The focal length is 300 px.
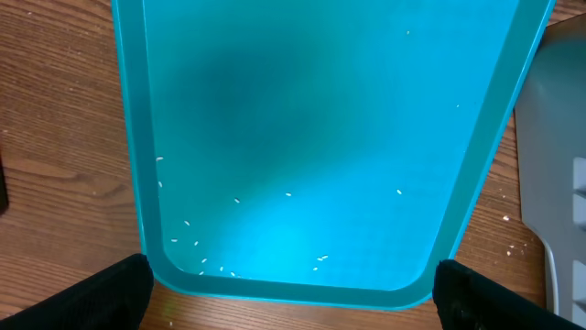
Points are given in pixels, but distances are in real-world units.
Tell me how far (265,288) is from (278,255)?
0.04 metres

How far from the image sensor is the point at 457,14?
217 millimetres

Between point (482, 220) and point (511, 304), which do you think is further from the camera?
point (482, 220)

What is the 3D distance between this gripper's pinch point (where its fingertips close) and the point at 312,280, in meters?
0.24

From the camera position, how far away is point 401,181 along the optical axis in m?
0.27

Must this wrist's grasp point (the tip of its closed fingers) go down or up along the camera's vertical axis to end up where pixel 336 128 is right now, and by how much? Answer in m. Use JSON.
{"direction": "up", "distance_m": 0.065}

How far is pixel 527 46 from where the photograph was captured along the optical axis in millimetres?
215

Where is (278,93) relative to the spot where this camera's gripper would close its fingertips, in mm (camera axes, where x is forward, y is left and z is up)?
(146, 11, 92)

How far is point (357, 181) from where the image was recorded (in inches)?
10.64

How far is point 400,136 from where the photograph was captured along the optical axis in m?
0.25

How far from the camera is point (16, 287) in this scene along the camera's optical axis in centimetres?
33.1

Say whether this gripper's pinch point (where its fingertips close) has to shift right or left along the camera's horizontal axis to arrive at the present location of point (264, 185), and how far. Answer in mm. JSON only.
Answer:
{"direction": "left", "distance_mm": 26}

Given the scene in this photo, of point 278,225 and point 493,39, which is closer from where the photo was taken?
point 493,39

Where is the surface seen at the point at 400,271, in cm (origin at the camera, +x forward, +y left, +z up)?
(31.2, -11.2, -11.2)

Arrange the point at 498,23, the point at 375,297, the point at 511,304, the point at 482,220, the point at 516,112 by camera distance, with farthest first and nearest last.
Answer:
the point at 375,297 > the point at 482,220 > the point at 516,112 > the point at 498,23 > the point at 511,304

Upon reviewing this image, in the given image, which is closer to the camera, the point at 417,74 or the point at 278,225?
the point at 417,74

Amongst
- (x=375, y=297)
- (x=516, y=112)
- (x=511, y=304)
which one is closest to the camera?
(x=511, y=304)

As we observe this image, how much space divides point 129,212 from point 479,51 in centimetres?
33.9

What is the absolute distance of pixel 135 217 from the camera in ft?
0.96

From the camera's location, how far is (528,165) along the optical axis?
0.823ft

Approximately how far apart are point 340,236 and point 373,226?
33 mm

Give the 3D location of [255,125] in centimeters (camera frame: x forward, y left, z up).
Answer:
(25.1, 3.2, 3.4)

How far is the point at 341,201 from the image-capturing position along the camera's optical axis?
279 mm

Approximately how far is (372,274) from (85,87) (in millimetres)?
320

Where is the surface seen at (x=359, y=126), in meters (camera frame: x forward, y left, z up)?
(0.251, -0.055, 0.033)

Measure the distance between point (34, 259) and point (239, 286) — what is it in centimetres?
22.3

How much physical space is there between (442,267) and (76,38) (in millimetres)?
287
